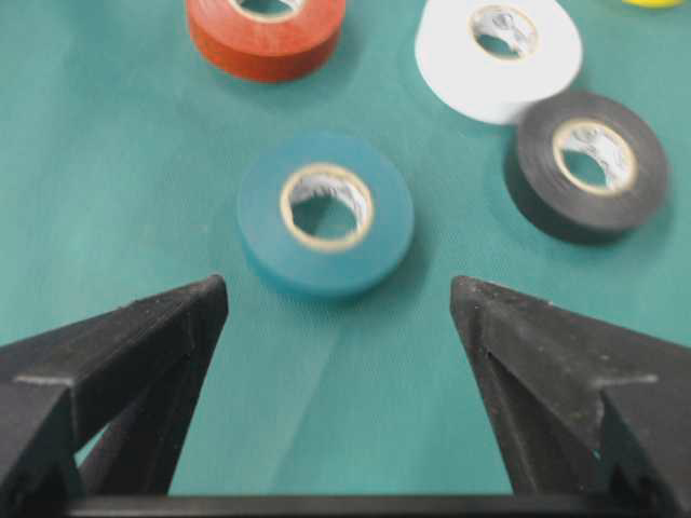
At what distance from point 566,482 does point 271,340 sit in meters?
0.17

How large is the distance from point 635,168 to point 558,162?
35 mm

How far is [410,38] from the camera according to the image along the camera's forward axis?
35.1 centimetres

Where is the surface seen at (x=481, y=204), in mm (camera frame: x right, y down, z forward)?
(63, -29, 315)

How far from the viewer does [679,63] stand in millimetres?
367

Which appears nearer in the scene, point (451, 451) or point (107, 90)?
point (451, 451)

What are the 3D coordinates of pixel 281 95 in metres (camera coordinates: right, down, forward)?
(-0.028, -0.081, 0.325)

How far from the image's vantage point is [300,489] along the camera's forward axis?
0.832 feet

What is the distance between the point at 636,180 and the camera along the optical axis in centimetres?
30.7

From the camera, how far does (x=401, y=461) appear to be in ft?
0.86

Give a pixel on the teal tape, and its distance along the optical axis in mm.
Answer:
[325,214], 302 mm

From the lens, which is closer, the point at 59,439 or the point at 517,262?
the point at 59,439

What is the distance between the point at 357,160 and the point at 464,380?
10.1cm

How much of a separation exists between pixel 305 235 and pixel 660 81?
21.3 cm

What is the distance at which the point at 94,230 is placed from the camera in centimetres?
28.5

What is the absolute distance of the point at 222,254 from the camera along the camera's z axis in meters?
0.29

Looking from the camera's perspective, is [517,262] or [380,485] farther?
[517,262]

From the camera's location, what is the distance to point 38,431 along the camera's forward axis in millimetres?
79
